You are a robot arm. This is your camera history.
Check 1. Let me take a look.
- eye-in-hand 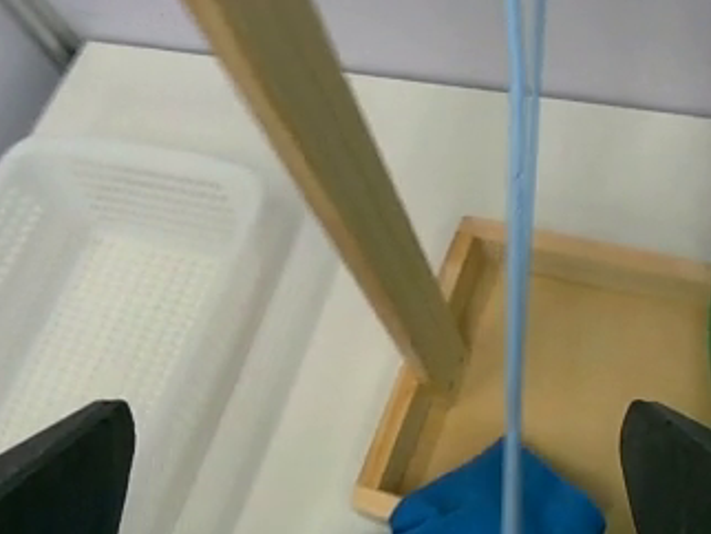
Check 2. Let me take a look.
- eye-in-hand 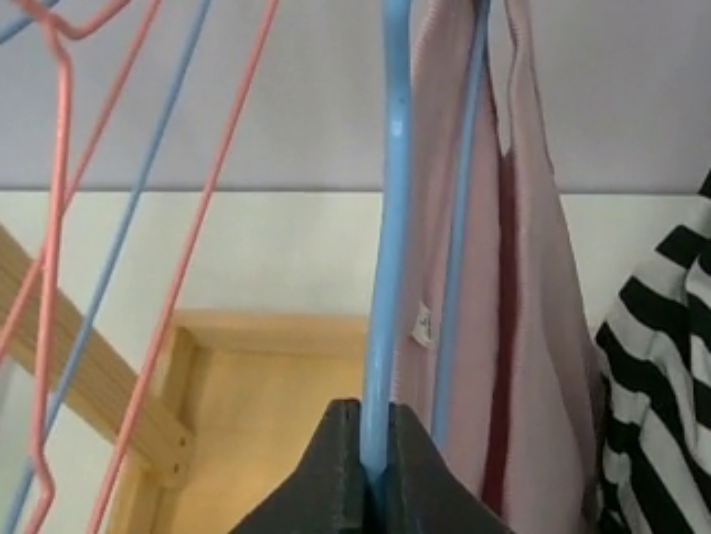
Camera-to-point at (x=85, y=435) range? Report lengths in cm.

Around 74 centimeters

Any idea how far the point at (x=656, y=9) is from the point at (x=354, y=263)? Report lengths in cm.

Around 33 centimeters

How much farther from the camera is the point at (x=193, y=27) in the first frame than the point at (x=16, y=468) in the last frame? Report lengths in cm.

15 centimeters

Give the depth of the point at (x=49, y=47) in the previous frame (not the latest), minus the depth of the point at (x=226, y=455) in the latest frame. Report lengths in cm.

27 centimeters

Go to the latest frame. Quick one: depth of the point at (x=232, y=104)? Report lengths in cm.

Around 73 centimeters

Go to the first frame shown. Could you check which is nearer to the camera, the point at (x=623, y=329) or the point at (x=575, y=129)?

The point at (x=623, y=329)

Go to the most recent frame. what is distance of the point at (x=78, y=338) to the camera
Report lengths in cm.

Around 52 centimeters

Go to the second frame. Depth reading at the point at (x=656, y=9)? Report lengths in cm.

Around 60 centimeters

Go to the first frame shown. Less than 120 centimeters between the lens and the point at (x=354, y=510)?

Yes

